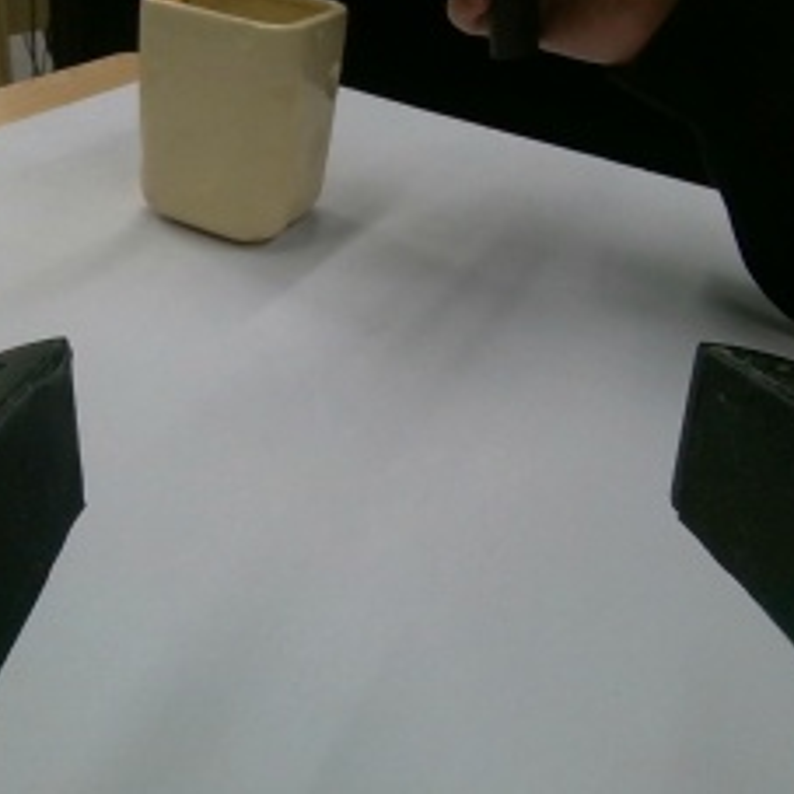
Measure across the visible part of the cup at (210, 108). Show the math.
Real span ~ 9.5 cm
Opposite edges: (141, 108), (334, 108)
Apparent span = 334 - 141 = 193 px
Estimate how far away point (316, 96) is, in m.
0.366
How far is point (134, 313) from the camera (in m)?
0.340
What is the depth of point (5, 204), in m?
0.404
